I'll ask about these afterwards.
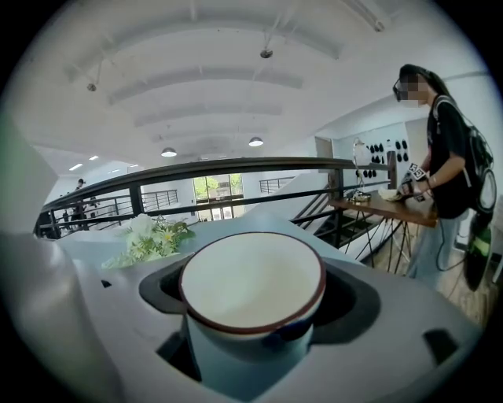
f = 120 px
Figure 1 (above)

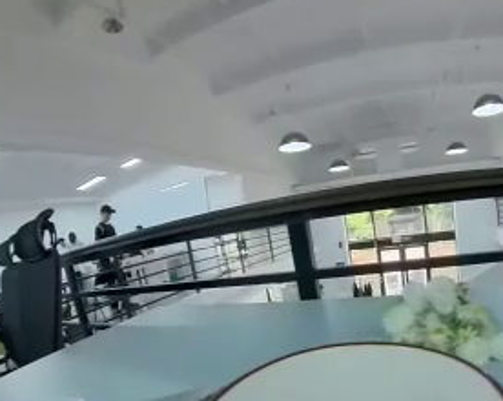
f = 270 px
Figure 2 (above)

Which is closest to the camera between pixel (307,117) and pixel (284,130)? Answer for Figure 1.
pixel (307,117)
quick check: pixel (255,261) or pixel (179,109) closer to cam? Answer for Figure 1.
pixel (255,261)
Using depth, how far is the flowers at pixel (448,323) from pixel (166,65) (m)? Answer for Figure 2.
4.95 m
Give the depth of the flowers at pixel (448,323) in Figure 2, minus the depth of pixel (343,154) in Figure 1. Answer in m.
-3.40 m
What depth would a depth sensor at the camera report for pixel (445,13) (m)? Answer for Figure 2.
2.86 m
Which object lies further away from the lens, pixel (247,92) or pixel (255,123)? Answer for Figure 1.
pixel (255,123)
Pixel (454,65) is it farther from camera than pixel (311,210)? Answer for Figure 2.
yes
